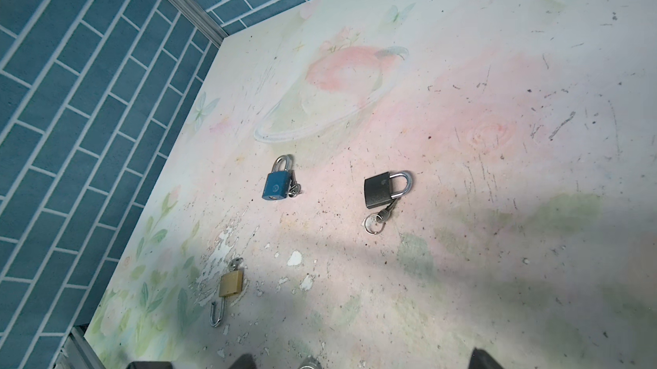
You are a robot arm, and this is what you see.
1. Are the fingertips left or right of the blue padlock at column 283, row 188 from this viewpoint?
right
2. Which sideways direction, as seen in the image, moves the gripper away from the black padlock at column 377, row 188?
left
